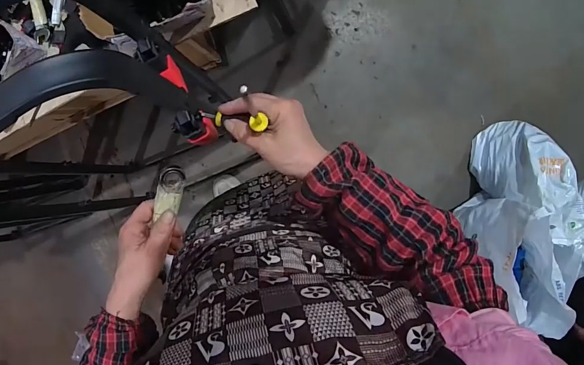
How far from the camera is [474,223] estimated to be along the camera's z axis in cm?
106.5

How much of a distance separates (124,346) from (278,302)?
0.21m

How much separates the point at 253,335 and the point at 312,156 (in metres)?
0.19

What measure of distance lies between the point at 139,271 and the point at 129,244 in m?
0.03

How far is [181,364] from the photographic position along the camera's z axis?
0.709 ft

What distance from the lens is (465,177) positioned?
132.2 cm

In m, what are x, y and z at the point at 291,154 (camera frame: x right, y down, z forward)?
(0.000, -0.027, 0.354)

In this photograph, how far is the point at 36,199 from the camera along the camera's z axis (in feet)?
4.36

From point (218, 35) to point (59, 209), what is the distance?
97.2 centimetres

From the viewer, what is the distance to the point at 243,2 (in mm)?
461

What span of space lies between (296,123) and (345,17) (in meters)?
0.98

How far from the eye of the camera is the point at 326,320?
0.23m

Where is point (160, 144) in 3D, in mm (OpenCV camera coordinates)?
(-472, -134, 1266)

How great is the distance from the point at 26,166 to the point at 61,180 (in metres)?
0.21

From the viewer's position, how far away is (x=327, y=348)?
0.21m

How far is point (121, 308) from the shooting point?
350 millimetres

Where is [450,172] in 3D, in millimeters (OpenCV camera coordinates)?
(609, -20, 1307)

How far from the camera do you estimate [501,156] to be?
1140mm
